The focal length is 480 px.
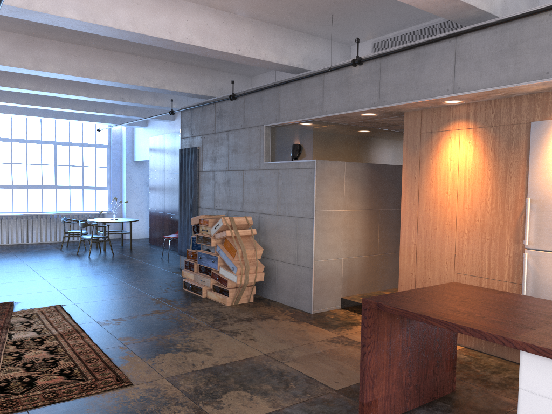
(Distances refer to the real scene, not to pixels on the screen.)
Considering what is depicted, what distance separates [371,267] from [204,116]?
4340 mm

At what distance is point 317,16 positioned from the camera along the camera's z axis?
243 inches

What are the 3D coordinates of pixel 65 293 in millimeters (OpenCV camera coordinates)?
(-3679, 1213, 7610)

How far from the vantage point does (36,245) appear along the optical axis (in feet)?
44.2

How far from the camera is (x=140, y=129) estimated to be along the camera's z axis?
14632mm

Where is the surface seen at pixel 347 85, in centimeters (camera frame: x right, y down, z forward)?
(65, -166, 600)

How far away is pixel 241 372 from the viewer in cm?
451

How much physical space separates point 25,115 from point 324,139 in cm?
926

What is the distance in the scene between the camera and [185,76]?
877cm

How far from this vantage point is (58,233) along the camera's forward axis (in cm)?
1418

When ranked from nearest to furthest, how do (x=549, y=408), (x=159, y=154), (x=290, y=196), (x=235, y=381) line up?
1. (x=549, y=408)
2. (x=235, y=381)
3. (x=290, y=196)
4. (x=159, y=154)

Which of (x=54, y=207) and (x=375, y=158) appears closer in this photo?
(x=375, y=158)

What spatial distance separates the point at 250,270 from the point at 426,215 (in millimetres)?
2678

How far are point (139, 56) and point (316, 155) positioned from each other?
3.82 meters

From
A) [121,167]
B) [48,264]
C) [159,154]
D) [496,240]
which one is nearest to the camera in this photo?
[496,240]

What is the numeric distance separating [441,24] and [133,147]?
37.3ft

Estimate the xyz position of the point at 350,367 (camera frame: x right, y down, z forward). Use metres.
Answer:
(0.53, 1.48, 4.68)

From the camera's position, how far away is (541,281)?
15.1ft

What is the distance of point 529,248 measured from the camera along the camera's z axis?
4.75m

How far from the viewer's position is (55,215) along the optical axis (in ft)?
46.9

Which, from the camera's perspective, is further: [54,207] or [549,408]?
[54,207]

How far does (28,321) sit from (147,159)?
350 inches
